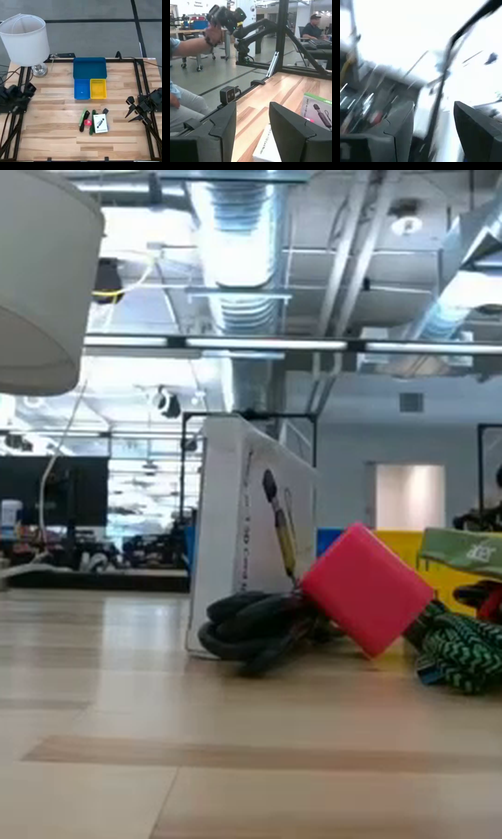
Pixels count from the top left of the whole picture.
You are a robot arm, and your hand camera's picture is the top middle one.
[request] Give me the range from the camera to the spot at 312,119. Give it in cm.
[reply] Looks like 35.7cm.
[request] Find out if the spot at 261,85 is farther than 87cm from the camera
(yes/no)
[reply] no
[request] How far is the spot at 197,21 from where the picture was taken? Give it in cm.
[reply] The spot at 197,21 sits about 316.2cm away.
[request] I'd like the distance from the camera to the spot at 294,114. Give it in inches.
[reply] I'd estimate 3.3in.
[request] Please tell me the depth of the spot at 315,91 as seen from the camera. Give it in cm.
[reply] 59.1cm, roughly.
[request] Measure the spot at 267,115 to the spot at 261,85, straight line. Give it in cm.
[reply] 22.2cm or so.
